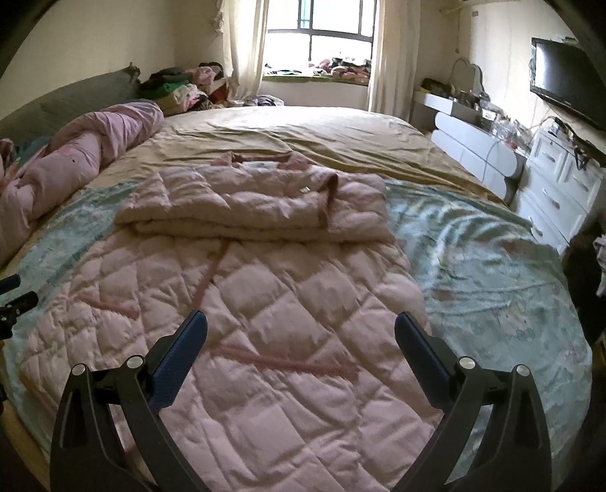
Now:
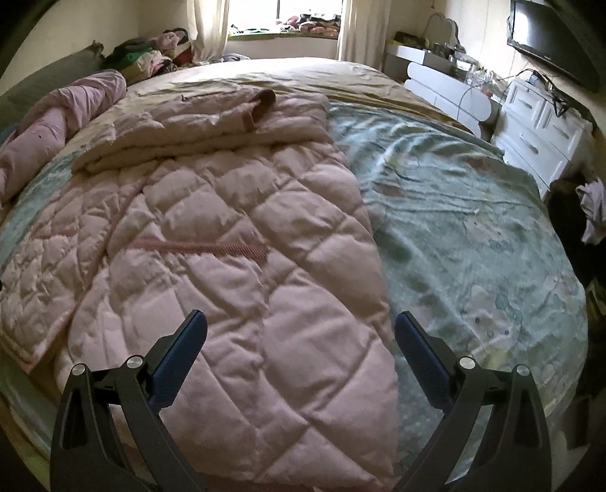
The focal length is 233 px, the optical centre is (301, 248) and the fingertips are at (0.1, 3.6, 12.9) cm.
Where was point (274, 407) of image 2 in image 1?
[369, 485]
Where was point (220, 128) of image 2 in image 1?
[294, 222]
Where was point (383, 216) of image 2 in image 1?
[440, 325]
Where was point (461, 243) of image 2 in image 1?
[495, 338]
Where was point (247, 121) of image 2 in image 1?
[322, 219]
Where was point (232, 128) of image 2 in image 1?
[306, 224]
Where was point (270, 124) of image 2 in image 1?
[341, 221]
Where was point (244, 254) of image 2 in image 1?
[340, 375]
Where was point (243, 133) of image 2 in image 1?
[315, 229]
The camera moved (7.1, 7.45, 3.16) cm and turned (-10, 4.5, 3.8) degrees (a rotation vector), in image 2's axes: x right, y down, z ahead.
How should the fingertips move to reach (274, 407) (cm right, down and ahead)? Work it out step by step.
In image 1: (369, 485)
Lens distortion: too large to triangulate
Depth by eye ≈ 10.4 cm
Right of the camera ≈ -1.4 cm
Down from the camera ≈ 8.6 cm
From the fingertips = (right, down, depth) - fingertips = (-1.4, 8.6, 10.4) - (0.1, 3.6, 12.9) = (-1.5, 5.0, -2.5) cm
Between the fingers? no
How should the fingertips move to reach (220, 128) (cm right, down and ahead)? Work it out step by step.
In image 1: (294, 222)
Lens distortion: too large to triangulate
Depth by eye ≈ 27.1 cm
Right of the camera ≈ -10.9 cm
Down from the camera ≈ -16.3 cm
From the fingertips = (right, down, depth) - fingertips = (-10.9, -16.3, 27.1) - (0.1, 3.6, 12.9) = (-11.0, -19.9, 14.2) cm
Between the fingers? no
